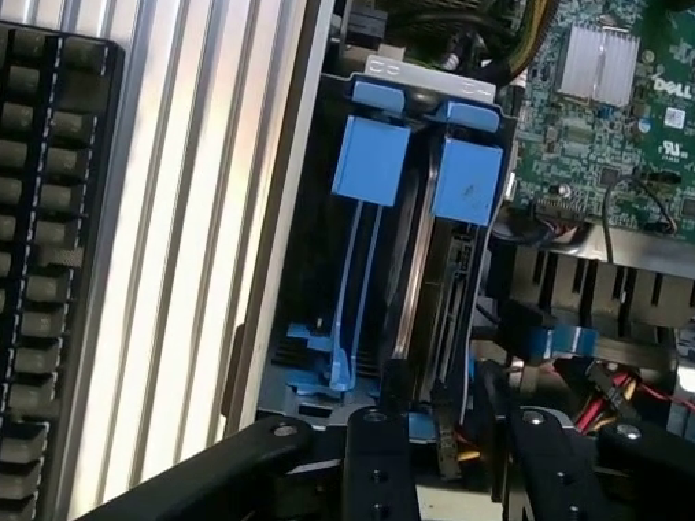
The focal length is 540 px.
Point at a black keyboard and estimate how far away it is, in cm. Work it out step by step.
Position in the image: (41, 88)
Opposite edges: (43, 30), (43, 494)
Apparent span = 494 - 30 = 464 px
Real span ~ 25.4 cm
Distance from the camera = focal length * real span / apparent span = 540 * 25.4 / 464 = 29.6 cm
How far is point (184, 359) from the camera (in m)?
0.330
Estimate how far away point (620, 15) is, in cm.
33.2
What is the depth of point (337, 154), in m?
0.184
